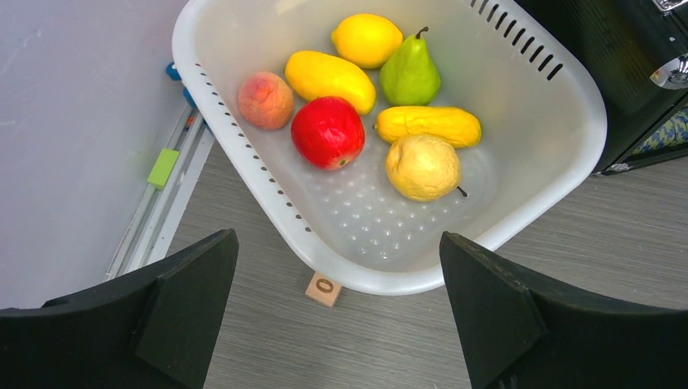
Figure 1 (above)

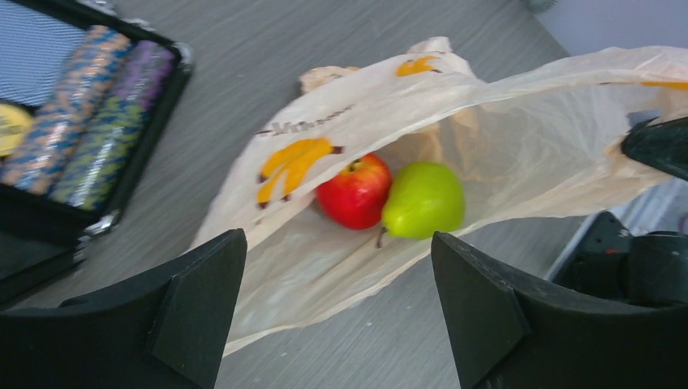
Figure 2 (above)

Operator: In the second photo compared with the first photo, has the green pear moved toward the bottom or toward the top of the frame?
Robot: Toward the bottom.
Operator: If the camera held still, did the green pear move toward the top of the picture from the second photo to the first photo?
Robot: Yes.
